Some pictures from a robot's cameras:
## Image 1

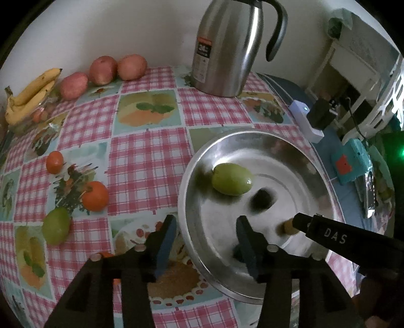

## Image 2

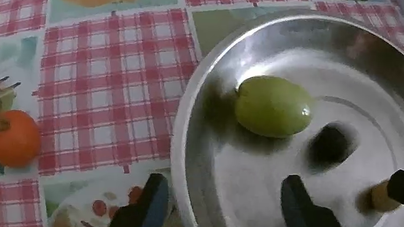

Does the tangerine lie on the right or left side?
Left.
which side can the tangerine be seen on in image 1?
Left.
